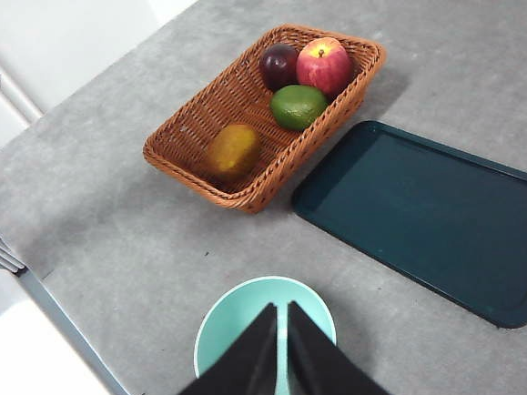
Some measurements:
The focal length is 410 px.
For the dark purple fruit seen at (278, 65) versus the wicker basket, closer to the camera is the wicker basket.
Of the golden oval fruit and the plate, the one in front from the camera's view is the plate.
